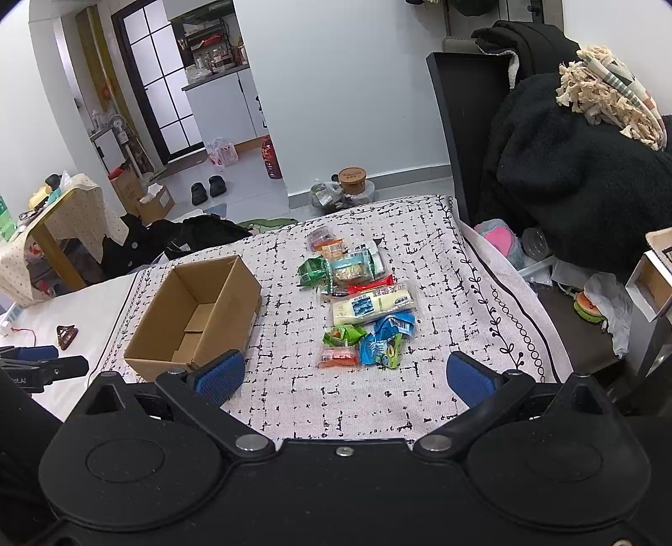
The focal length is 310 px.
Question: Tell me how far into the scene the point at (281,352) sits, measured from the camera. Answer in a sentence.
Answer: The point at (281,352) has a depth from the camera of 17.8 in.

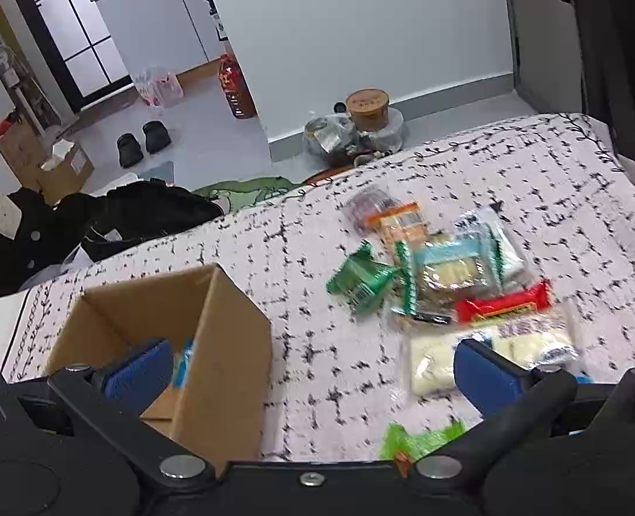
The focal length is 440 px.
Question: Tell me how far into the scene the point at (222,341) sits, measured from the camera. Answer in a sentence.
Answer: The point at (222,341) has a depth from the camera of 11.2 in.

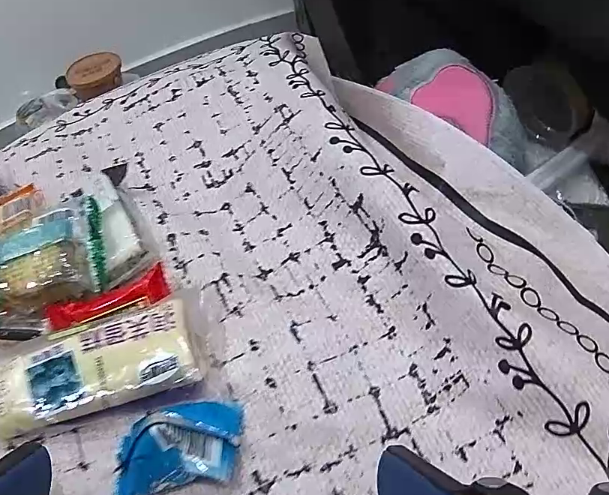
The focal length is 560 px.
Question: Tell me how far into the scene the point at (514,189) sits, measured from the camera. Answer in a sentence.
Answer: The point at (514,189) has a depth from the camera of 11.2 in.

